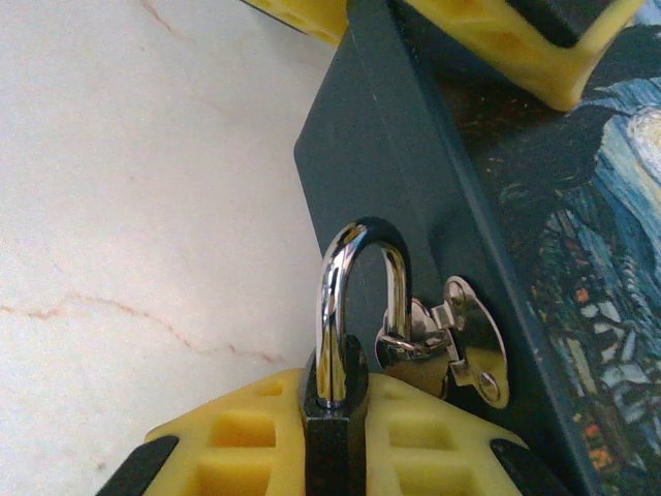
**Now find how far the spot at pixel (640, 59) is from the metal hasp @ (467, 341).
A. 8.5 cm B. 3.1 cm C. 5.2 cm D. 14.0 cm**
A.

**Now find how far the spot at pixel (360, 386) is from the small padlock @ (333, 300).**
1.7 cm.

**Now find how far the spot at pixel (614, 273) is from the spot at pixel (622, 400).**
2.2 cm.

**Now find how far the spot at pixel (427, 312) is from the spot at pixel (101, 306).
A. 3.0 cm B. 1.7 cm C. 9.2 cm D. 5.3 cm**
C.

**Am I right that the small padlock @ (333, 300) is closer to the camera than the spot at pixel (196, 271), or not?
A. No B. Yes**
B.

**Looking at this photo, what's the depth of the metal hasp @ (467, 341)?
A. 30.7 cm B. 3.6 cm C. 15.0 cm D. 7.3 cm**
D.

